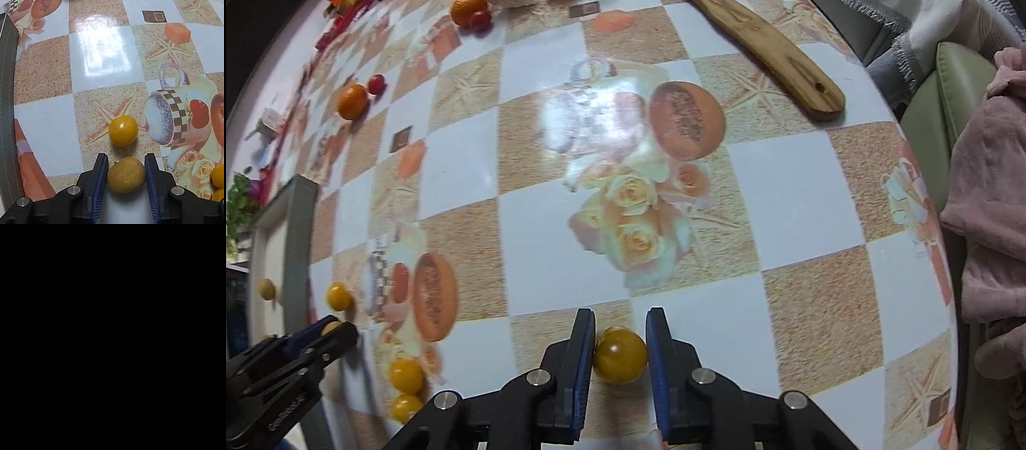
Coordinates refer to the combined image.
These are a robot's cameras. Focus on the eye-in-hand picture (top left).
1. Ignore everything else; how wide is the yellow cherry tomato at column 123, row 130?
(A) 0.04 meters
(B) 0.02 meters
B
2. Distance, the yellow cherry tomato at column 123, row 130 to the tan round fruit at column 126, row 175?
(A) 0.03 meters
(B) 0.27 meters
(C) 0.06 meters
(D) 0.13 meters
A
